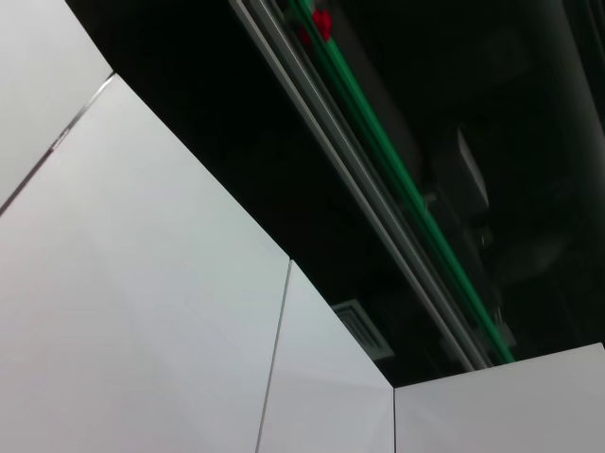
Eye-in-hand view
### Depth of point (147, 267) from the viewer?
29 inches

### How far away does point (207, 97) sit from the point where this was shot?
88 inches

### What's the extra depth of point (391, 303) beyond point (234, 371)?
92 inches

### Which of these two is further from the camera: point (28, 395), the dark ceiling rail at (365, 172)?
The dark ceiling rail at (365, 172)

